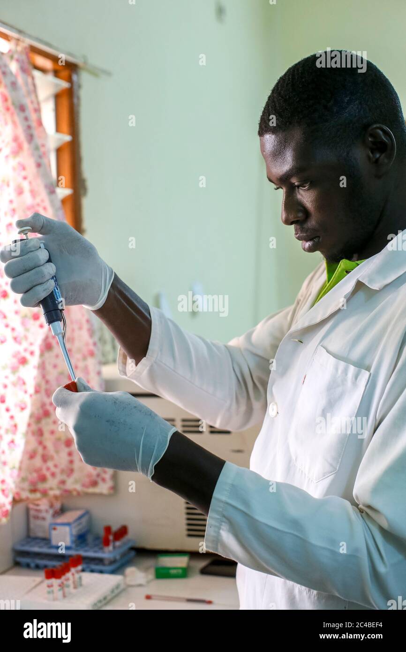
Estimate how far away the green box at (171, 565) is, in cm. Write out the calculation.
Edges: (154, 567), (188, 567)
Physical span ~ 8.5 cm
Apparent span = 188 - 154 = 34 px
Focal length ~ 580 px
Depth = focal length * physical span / apparent span = 580 * 8.5 / 34 = 145.0 cm
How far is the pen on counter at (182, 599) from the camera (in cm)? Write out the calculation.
Edges: (144, 596), (213, 602)
Physical span ~ 15.6 cm
Apparent span = sqrt((213 - 144)**2 + (602 - 596)**2) = 69 px
Depth = focal length * physical span / apparent span = 580 * 15.6 / 69 = 131.1 cm
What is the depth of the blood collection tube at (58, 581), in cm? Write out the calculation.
Edges: (58, 567), (60, 599)
Physical span ~ 7.2 cm
Apparent span = sqrt((60 - 58)**2 + (599 - 567)**2) = 32 px
Depth = focal length * physical span / apparent span = 580 * 7.2 / 32 = 130.5 cm
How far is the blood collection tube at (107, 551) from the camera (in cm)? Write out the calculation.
Edges: (105, 533), (106, 565)
Physical span ~ 8.3 cm
Apparent span = sqrt((106 - 105)**2 + (565 - 533)**2) = 32 px
Depth = focal length * physical span / apparent span = 580 * 8.3 / 32 = 150.4 cm
